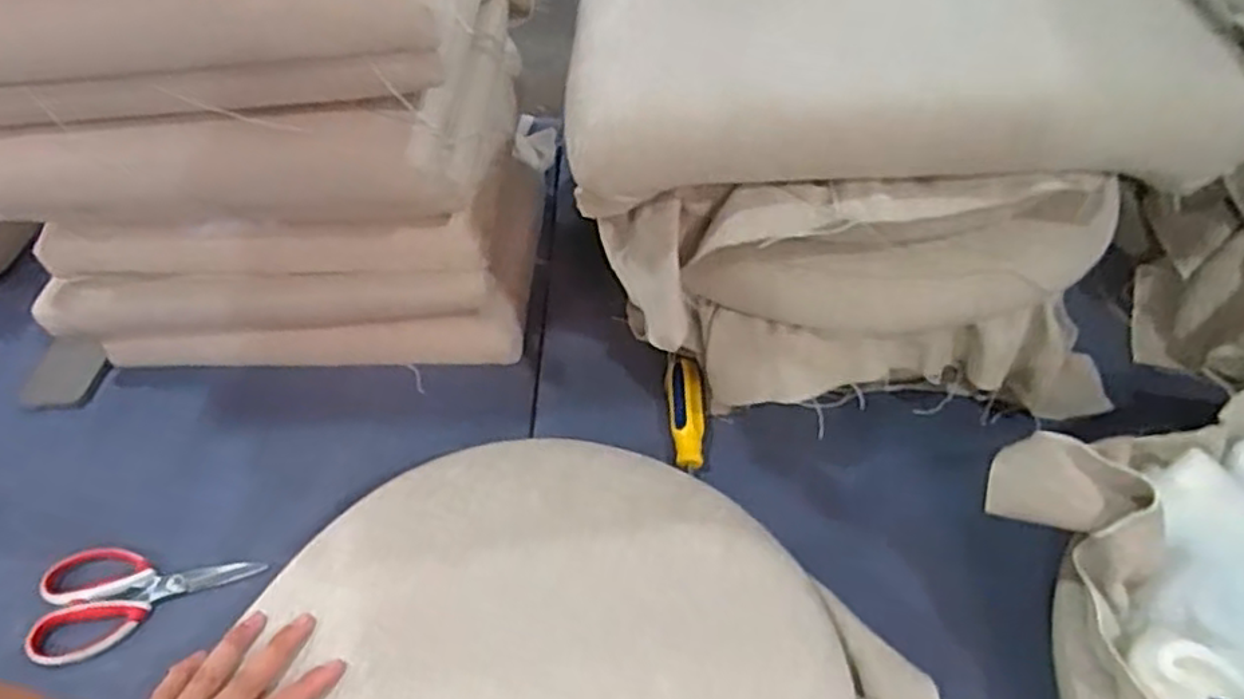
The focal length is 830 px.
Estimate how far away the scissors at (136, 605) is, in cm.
71.9
